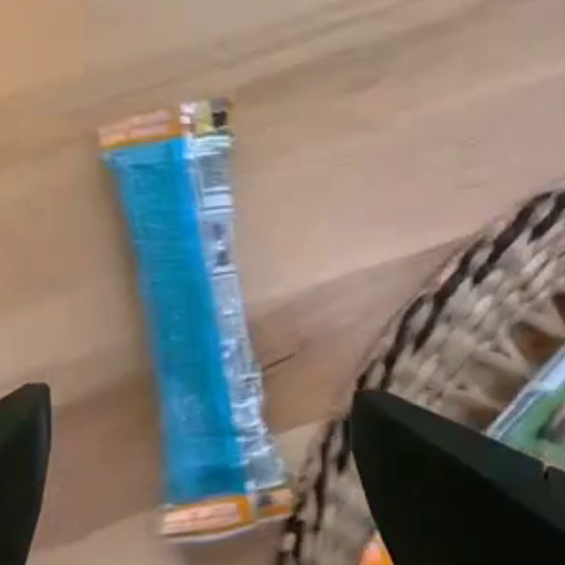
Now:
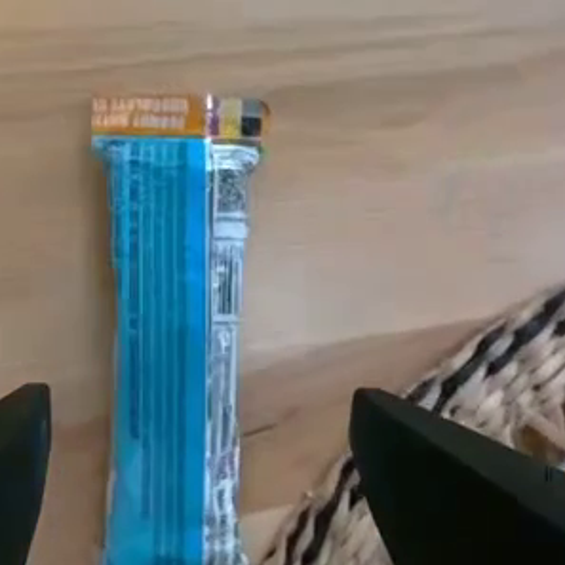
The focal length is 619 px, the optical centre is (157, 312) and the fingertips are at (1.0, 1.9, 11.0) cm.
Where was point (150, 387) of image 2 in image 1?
[176, 333]
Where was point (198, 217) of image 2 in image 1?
[188, 197]
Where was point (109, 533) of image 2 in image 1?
[167, 455]
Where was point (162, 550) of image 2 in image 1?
[210, 463]
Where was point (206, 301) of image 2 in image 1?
[204, 259]
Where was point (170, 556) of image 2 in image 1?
[217, 467]
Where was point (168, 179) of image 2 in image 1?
[161, 173]
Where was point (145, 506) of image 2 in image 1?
[190, 428]
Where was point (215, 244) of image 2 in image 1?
[205, 214]
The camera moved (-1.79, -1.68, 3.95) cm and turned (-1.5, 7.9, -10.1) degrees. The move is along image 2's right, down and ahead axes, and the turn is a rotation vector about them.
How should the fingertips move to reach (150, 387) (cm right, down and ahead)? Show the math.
In image 1: (176, 333)
Lens distortion: small
Corrected for the turn = (176, 333) rotated by (1.5, -7.9, 10.1) degrees = (88, 312)
Shift in y = 312 - 387 = -75 px
Pixels from centre = 312 - 312 = 0 px
Depth = (focal length · move down - pixels from centre · move ahead) / shift = (619 · (-1.68) - 0 · 3.95) / (-75) = (-1039.92 - 0) / (-75) = -1039.92 / (-75) = 13.9 cm
Right of the camera = (x - centre x) · depth / focal length = (150 - 157) · 13.9 / 619 = -0.2 cm
Down from the camera = (y - centre y) · depth / focal length = (387 - 312) · 13.9 / 619 = 1.7 cm
Offset = (right, down, depth) - fingertips = (-0.2, 1.7, 13.9) - (1.0, 1.9, 11.0) = (-1.2, -0.2, 2.9) cm
Between the fingers? no
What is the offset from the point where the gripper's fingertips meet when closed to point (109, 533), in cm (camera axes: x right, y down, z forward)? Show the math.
In image 1: (167, 455)
Lens distortion: small
Corrected for the turn = (167, 455) rotated by (1.5, -7.9, 10.1) degrees = (58, 431)
Shift in y = 431 - 533 = -102 px
Pixels from centre = 431 - 312 = 119 px
Depth = (focal length · move down - pixels from centre · move ahead) / shift = (619 · (-1.68) - 119 · 3.95) / (-102) = (-1039.92 - 470.05) / (-102) = -1509.97 / (-102) = 14.8 cm
Right of the camera = (x - centre x) · depth / focal length = (109 - 157) · 14.8 / 619 = -1.1 cm
Down from the camera = (y - centre y) · depth / focal length = (533 - 312) · 14.8 / 619 = 5.3 cm
Offset = (right, down, depth) - fingertips = (-1.1, 5.3, 14.8) - (1.0, 1.9, 11.0) = (-2.1, 3.4, 3.8) cm
Between the fingers? no
